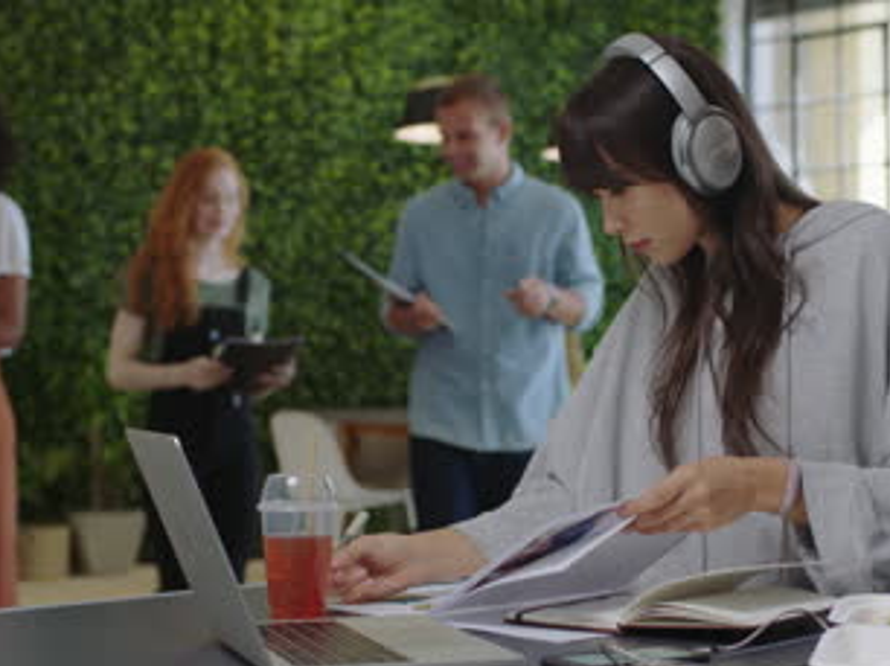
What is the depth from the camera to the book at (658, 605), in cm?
128.4
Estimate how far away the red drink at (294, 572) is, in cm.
140.2
